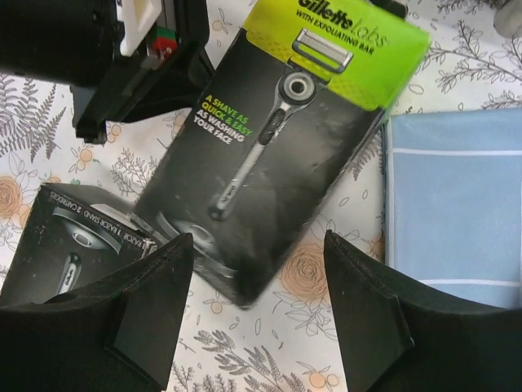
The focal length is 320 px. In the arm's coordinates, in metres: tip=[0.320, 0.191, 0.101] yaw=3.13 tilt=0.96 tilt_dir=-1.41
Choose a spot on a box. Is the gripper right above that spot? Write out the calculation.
Box: pixel (305, 85)
Spot straight below the gripper: (273, 237)
Offset right in the image ≈ 0.019 m
Offset up in the image ≈ 0.084 m
Image right, in the arm's axes = (cos(yaw), sin(yaw)) = (cos(3.13), sin(3.13)) = (-1.000, 0.012)
Image up, in the arm's axes = (-sin(yaw), cos(yaw)) = (-0.012, -1.000)
Move = offset right · image right + offset up · image up = 0.019 · (-1.000, 0.012) + 0.084 · (-0.012, -1.000) = (-0.020, -0.084) m
Target = tip + move = (0.320, 0.191) + (-0.020, -0.084) = (0.300, 0.107) m
Length of the move = √((-0.020)² + (-0.084)²) = 0.086 m
Lined up (within 0.02 m)? 0.086 ≥ 0.02, so no
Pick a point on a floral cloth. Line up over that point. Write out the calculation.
Floral cloth: pixel (278, 346)
Spot straight below the gripper: (273, 237)
Offset right in the image ≈ -0.009 m
Offset up in the image ≈ -0.083 m
Image right, in the arm's axes = (cos(yaw), sin(yaw)) = (cos(3.13), sin(3.13)) = (-1.000, 0.012)
Image up, in the arm's axes = (-sin(yaw), cos(yaw)) = (-0.012, -1.000)
Move = offset right · image right + offset up · image up = -0.009 · (-1.000, 0.012) + (-0.083) · (-0.012, -1.000) = (0.010, 0.083) m
Target = tip + move = (0.320, 0.191) + (0.010, 0.083) = (0.330, 0.274) m
Length of the move = √(0.010² + 0.083²) = 0.084 m
Lined up to begin with (within 0.02 m)? 0.084 ≥ 0.02, so no
